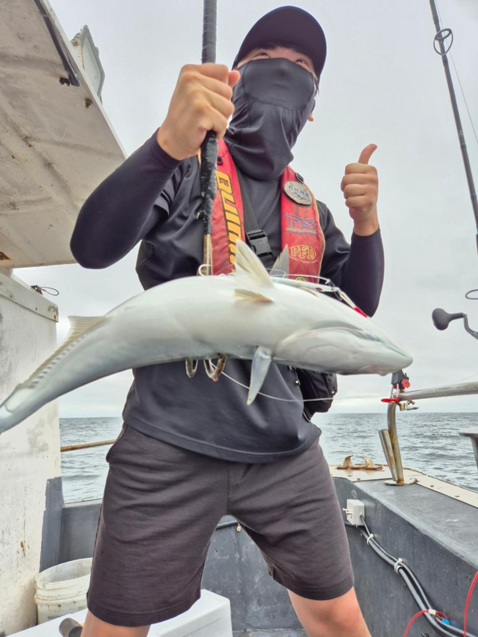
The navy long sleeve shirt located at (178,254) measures 2 feet across.
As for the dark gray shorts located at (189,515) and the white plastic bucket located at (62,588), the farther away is the white plastic bucket.
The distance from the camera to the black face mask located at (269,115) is 4 feet.
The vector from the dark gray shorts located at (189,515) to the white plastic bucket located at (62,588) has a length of 4 feet.
